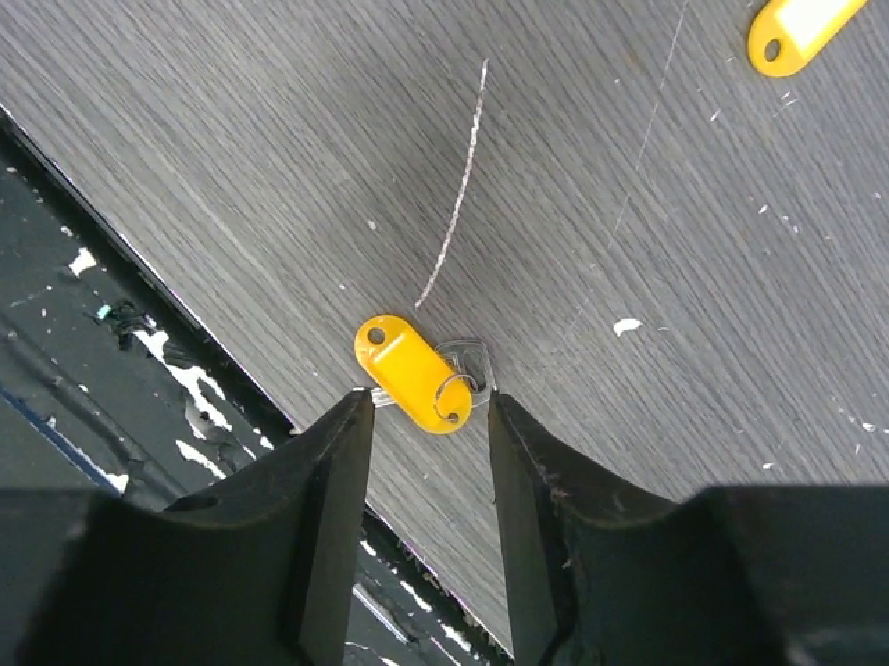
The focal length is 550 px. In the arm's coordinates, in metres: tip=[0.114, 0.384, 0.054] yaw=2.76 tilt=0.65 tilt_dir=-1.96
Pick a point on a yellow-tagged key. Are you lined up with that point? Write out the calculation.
Yellow-tagged key: pixel (393, 354)
Where the gripper would land if it went straight down: (429, 366)
Error right in the picture ≈ -0.013 m
Error up in the picture ≈ 0.005 m
Picture right, in the arm's axes = (cos(yaw), sin(yaw)) = (cos(2.76), sin(2.76)) = (-0.928, 0.372)
Picture up, in the arm's axes = (-sin(yaw), cos(yaw)) = (-0.372, -0.928)
Move = error right × picture right + error up × picture up = -0.013 × (-0.928, 0.372) + 0.005 × (-0.372, -0.928) = (0.010, -0.009) m
Target = tip + move = (0.114, 0.384) + (0.010, -0.009) = (0.124, 0.375) m
Length of the move = √(0.010² + (-0.009)²) = 0.013 m
Lined up (within 0.02 m)? 0.013 < 0.02, so yes
